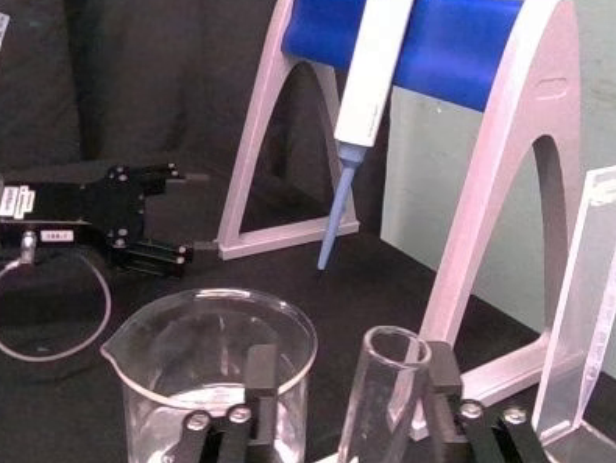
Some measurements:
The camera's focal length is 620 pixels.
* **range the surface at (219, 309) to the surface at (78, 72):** 0.601 m
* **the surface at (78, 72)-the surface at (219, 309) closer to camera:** the surface at (219, 309)
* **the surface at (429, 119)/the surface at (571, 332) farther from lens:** the surface at (429, 119)
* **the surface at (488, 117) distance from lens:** 0.349 m
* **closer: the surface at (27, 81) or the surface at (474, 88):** the surface at (474, 88)
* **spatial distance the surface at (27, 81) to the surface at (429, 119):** 0.589 m
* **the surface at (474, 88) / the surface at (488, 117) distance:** 0.030 m
